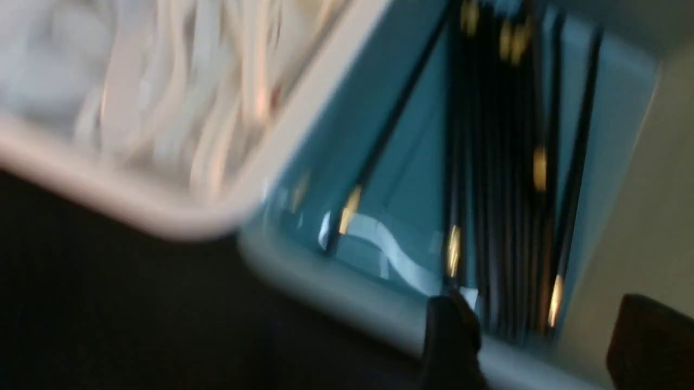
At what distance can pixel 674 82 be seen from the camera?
34.3 centimetres

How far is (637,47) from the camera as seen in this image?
345mm

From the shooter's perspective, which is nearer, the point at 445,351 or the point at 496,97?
the point at 445,351

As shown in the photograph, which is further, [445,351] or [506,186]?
[506,186]

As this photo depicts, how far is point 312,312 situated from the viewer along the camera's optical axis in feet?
0.943

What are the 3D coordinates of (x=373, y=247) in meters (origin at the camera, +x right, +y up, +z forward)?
(0.010, -0.026, 0.297)

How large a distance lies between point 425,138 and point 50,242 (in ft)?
0.745

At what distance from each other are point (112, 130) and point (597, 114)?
304 mm

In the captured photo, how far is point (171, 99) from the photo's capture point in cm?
27.1

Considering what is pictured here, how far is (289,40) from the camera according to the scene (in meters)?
0.278

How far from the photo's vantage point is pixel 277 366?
282mm

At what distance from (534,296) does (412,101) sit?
0.474 ft

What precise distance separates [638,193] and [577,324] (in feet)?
0.324

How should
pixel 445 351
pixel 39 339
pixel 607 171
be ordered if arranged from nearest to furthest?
1. pixel 445 351
2. pixel 39 339
3. pixel 607 171

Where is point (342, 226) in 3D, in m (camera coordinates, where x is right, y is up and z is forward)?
(-0.009, -0.013, 0.296)

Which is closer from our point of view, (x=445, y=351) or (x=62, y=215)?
(x=445, y=351)

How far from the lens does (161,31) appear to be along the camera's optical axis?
0.274 meters

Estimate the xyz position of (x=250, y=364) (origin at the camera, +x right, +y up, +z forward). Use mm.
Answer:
(-61, -91, 281)

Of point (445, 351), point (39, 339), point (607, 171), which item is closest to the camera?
point (445, 351)

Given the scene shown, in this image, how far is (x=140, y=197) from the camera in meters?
0.192

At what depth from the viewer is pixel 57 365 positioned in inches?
10.58

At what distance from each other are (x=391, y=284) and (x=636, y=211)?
0.178m

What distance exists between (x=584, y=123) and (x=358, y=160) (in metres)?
0.155
